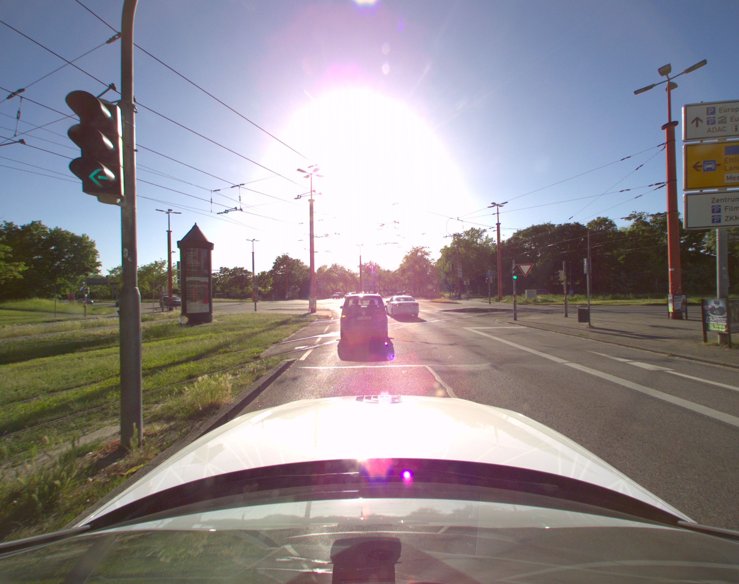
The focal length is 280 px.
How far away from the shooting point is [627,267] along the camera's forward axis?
48460 mm

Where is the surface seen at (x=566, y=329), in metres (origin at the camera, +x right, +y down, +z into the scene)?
(7.91, 1.61, 11.40)

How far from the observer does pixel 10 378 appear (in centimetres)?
528

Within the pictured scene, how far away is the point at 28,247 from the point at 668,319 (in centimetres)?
7067

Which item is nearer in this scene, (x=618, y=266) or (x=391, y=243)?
(x=391, y=243)

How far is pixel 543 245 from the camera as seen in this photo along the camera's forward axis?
5055cm

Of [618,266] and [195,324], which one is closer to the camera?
[195,324]

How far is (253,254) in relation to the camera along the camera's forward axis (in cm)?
5655

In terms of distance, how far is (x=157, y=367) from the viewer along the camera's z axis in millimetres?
5972

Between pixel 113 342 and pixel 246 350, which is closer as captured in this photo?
pixel 246 350

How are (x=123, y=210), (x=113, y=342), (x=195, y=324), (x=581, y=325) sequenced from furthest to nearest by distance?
(x=195, y=324) > (x=581, y=325) > (x=113, y=342) > (x=123, y=210)

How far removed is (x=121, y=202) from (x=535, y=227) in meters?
62.6

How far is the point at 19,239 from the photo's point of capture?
4021 cm

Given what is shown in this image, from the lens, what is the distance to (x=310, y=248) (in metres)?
24.8

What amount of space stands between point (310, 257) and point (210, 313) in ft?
36.0

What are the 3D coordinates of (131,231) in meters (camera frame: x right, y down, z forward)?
(-2.41, -0.58, 2.74)

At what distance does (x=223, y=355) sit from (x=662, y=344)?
12.2m

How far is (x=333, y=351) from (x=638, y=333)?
35.5ft

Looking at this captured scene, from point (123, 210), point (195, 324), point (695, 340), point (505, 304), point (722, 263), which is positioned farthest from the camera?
point (722, 263)

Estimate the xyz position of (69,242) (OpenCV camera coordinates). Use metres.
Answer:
(-47.50, -7.31, 43.07)

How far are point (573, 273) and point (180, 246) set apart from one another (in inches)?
2266

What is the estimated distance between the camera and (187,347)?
795 cm

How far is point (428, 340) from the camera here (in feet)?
30.6
